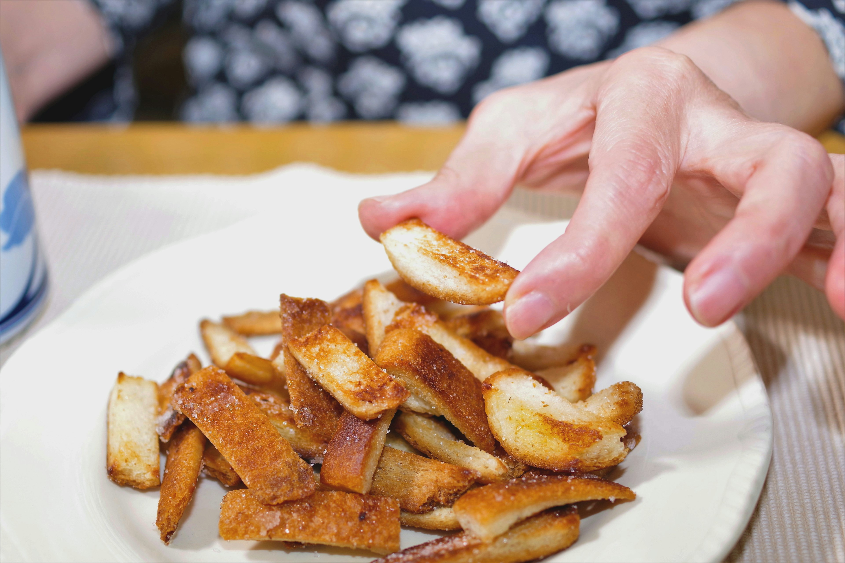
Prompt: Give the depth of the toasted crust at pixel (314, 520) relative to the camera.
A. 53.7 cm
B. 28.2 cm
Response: B. 28.2 cm

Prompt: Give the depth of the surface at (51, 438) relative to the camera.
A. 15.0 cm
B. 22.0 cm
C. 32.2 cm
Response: C. 32.2 cm

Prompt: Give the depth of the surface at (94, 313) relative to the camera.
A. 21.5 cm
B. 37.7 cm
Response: B. 37.7 cm

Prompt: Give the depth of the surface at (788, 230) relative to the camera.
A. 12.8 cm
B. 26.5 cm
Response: B. 26.5 cm

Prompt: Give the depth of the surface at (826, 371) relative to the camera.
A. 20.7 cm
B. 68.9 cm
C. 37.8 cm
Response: C. 37.8 cm

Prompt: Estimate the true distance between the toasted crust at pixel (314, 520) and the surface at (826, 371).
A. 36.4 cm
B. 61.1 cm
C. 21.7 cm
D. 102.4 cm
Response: C. 21.7 cm

